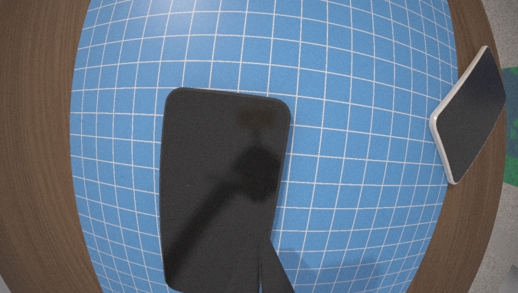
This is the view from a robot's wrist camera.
which closer to fingertip, the phone located at (468, 115) or the phone located at (217, 182)
A. the phone located at (468, 115)
B. the phone located at (217, 182)
B
which closer to fingertip, the surface at (311, 202) or the surface at (370, 266)
A. the surface at (311, 202)
B. the surface at (370, 266)
A
Is the gripper going to be short of the surface at (213, 50) even after moving 3 centimetres in the direction it points?
A. No
B. Yes
B
How far apart sideways are the gripper tips and the surface at (213, 50), and in what direction?
A. right: 2.8 centimetres
B. left: 2.8 centimetres
B
In this camera frame, is the surface at (213, 50) above or below where the gripper is pointing, i.e. should it move up or down?
A. down
B. up
B
